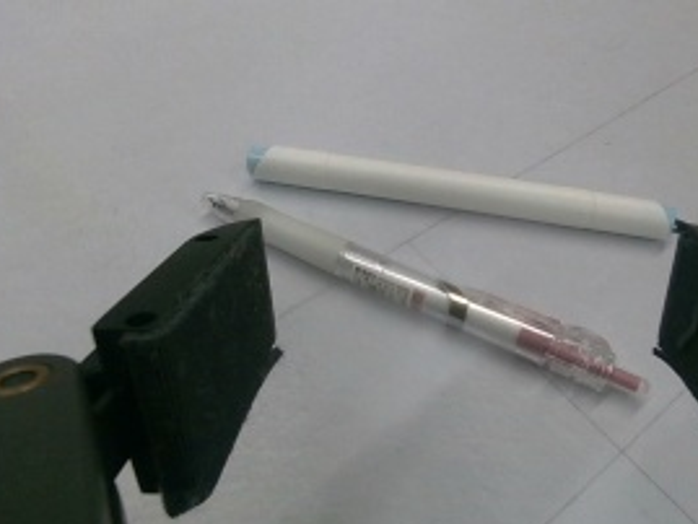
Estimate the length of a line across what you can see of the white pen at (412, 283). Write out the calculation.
Real span ≈ 15.1 cm
Endpoints: (206, 195), (645, 383)
Apparent span = √((645 − 206)² + (383 − 195)²) = 478 px
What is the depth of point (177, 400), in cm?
7.5
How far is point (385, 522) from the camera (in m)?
0.138
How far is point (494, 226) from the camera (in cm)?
19.3
